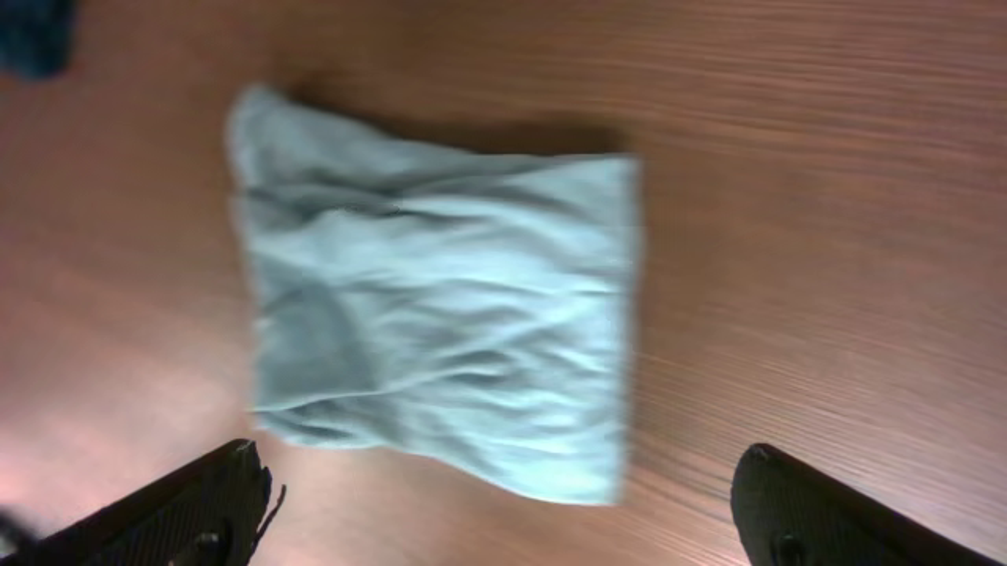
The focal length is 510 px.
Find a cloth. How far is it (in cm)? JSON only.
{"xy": [442, 257], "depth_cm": 23.9}
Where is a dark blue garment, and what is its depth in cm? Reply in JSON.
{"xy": [47, 38], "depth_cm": 39.5}
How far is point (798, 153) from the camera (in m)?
0.22
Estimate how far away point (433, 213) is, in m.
0.24
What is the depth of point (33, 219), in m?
0.46
